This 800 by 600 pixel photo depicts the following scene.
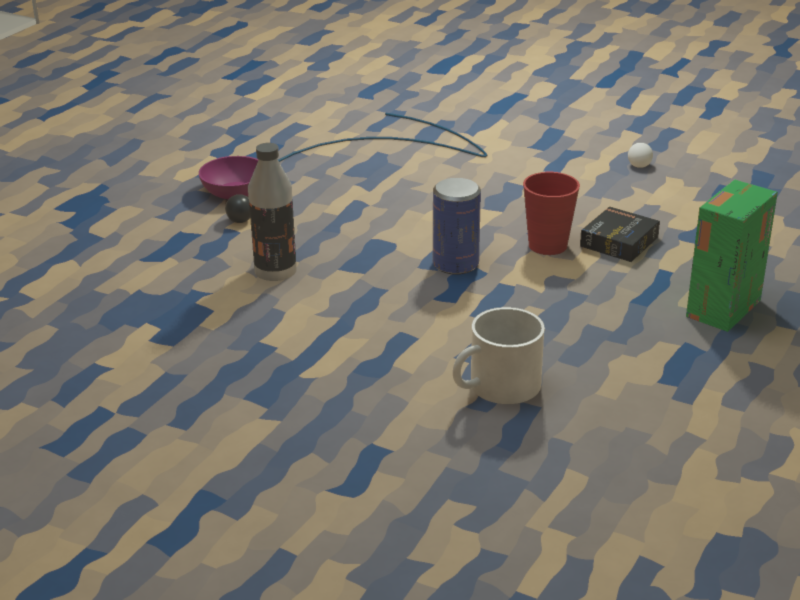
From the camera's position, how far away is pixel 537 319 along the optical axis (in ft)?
5.20

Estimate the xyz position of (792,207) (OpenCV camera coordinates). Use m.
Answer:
(0.598, -0.141, 1.998)

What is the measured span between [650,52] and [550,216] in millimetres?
844

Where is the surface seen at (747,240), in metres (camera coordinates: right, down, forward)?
(0.438, -0.075, 1.653)

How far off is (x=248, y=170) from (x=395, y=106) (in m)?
0.37

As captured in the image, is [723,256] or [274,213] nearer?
[723,256]

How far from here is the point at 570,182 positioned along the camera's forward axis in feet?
6.15

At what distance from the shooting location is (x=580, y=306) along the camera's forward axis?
1.76 m

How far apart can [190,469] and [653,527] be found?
51.5cm

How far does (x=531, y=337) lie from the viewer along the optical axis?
1.61 metres

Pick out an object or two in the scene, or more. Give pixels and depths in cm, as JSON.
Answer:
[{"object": "mug", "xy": [504, 363], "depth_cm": 154.7}]

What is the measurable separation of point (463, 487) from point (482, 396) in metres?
0.17

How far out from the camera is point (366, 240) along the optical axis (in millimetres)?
1924

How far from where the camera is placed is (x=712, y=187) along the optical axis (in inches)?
81.01

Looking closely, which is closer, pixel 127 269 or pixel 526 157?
pixel 127 269

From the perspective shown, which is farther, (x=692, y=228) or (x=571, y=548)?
(x=692, y=228)

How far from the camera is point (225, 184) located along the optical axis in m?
2.08

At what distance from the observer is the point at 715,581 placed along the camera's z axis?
1.32m
